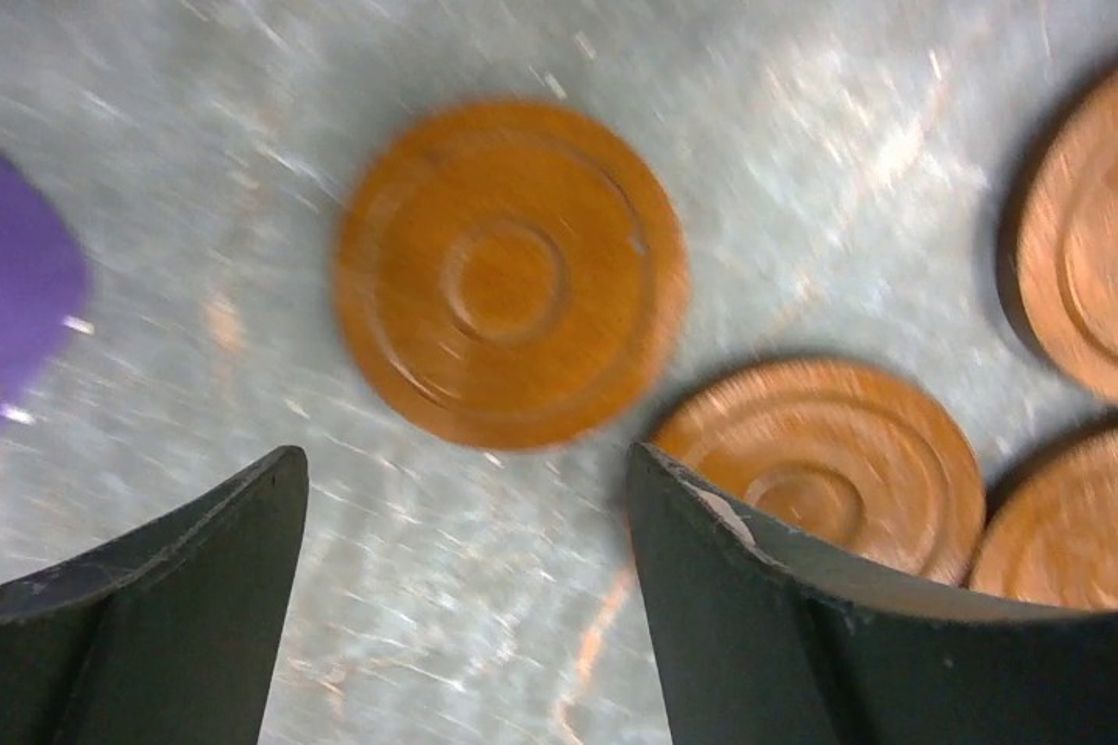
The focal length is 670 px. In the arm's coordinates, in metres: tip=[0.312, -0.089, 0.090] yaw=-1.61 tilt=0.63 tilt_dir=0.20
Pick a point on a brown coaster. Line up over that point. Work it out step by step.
Brown coaster: pixel (513, 287)
Spot straight below the gripper: (502, 372)
Error right in the picture ≈ 0.003 m
Error up in the picture ≈ 0.027 m
Picture right, in the arm's axes = (cos(yaw), sin(yaw)) = (cos(-1.61), sin(-1.61)) = (-0.039, -0.999)
Picture up, in the arm's axes = (-sin(yaw), cos(yaw)) = (0.999, -0.039)
Move = error right * picture right + error up * picture up = 0.003 * (-0.039, -0.999) + 0.027 * (0.999, -0.039) = (0.027, -0.004) m
Goal = tip + move = (0.312, -0.089) + (0.027, -0.004) = (0.339, -0.093) m
Length of the move = sqrt(0.027^2 + (-0.004)^2) = 0.027 m
Lined up before the move (within 0.02 m)? 0.027 >= 0.02, so no
